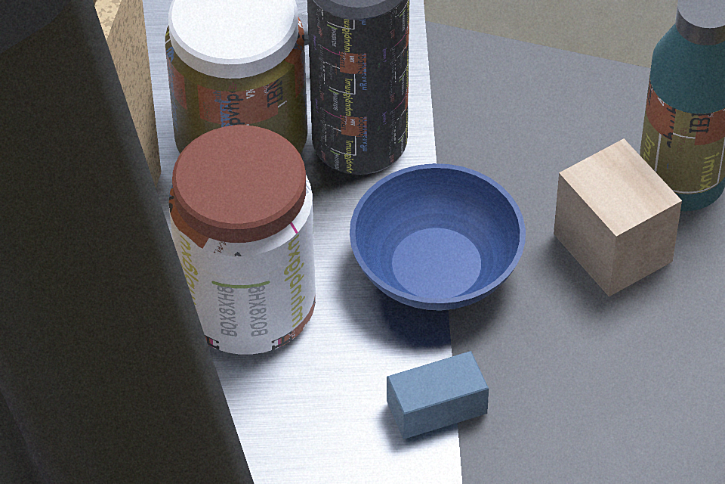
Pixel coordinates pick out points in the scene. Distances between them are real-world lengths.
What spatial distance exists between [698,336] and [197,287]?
26.4 cm

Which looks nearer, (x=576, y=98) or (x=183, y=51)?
(x=183, y=51)

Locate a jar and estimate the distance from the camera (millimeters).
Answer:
(245,237), 1231 millimeters

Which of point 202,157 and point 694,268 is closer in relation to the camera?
point 202,157

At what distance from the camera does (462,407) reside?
1275 millimetres

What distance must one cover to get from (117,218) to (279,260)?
544 mm

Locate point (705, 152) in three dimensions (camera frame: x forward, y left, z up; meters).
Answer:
(1.330, -0.181, 0.047)

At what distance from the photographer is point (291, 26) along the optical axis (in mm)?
1314

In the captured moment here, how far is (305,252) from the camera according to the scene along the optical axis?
1.269 meters

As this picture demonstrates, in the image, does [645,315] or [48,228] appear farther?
[645,315]

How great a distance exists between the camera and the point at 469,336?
131.9 cm

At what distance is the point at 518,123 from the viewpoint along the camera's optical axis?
4.616 ft

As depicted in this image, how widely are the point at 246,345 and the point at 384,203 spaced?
0.372 ft

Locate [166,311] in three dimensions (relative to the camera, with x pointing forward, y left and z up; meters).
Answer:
(0.762, 0.059, -0.021)

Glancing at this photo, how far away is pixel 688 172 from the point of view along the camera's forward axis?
134.2 cm

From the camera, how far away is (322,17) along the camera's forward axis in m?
1.290

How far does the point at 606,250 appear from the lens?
4.299 ft

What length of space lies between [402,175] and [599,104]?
13.8cm
